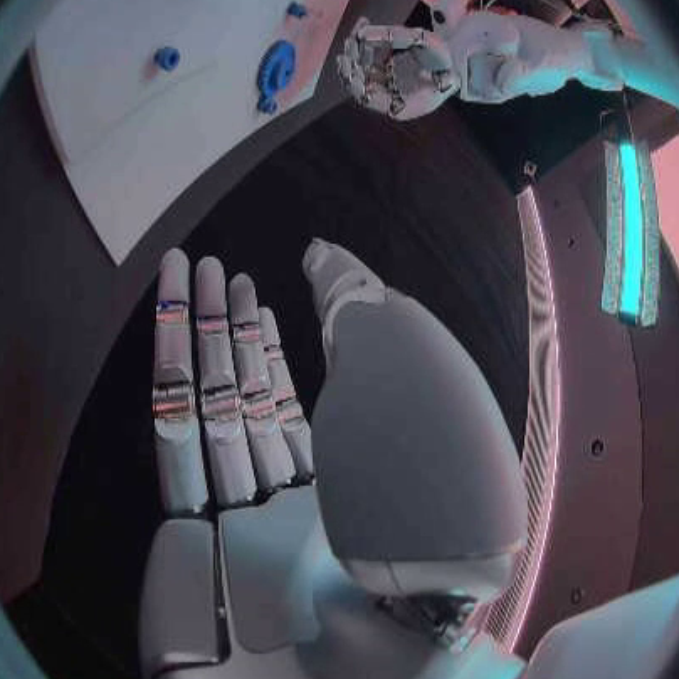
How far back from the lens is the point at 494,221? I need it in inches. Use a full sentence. The estimated depth of the point at 494,221 from the camera is 58.5 in.
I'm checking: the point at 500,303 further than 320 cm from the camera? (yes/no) No
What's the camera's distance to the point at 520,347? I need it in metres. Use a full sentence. The point at 520,347 lies at roughly 1.412 m from the camera.
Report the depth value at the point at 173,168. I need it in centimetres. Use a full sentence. Seen from the camera, the point at 173,168 lies at a depth of 16.7 cm.
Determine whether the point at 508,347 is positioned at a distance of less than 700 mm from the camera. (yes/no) No
